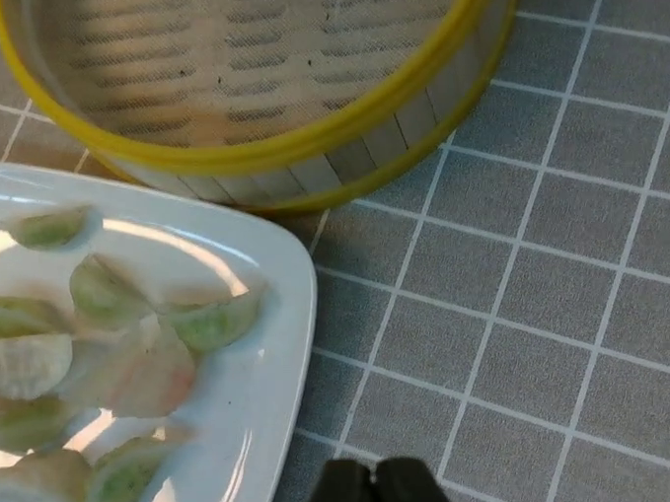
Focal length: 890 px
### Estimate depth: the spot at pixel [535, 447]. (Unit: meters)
0.382 meters

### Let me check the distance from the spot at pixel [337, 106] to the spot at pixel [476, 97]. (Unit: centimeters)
6.8 centimeters

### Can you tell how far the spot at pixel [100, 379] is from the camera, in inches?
16.6 inches

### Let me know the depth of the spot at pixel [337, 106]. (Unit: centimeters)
42.6 centimeters

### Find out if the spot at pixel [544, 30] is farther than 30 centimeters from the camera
yes

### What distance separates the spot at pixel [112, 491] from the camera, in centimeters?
39.8 centimeters

